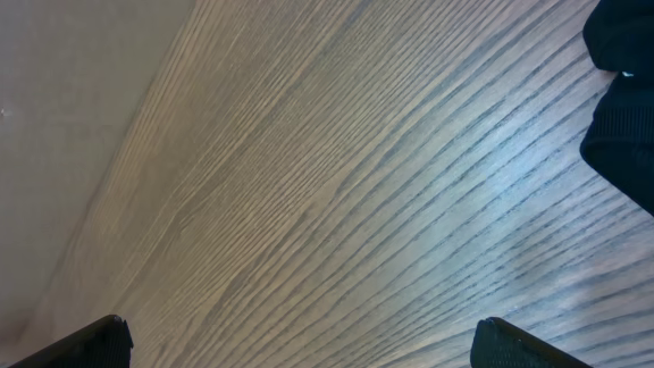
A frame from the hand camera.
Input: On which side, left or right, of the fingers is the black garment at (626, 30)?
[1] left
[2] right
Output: [2]
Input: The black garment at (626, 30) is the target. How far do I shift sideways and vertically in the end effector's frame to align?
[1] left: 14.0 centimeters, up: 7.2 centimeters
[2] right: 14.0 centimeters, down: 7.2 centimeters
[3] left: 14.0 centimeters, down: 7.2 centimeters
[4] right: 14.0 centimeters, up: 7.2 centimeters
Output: [4]
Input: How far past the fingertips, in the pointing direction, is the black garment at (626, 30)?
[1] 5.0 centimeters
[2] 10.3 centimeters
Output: [2]
